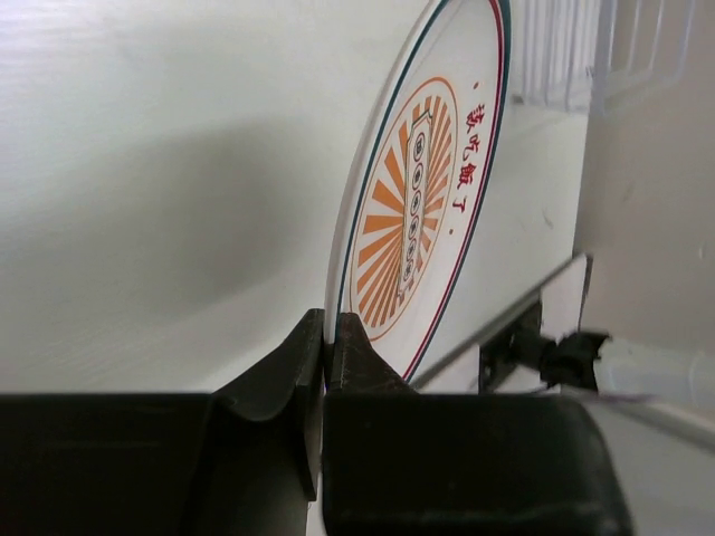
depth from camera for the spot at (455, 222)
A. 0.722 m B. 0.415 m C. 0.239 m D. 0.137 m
C
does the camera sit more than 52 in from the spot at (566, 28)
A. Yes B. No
B
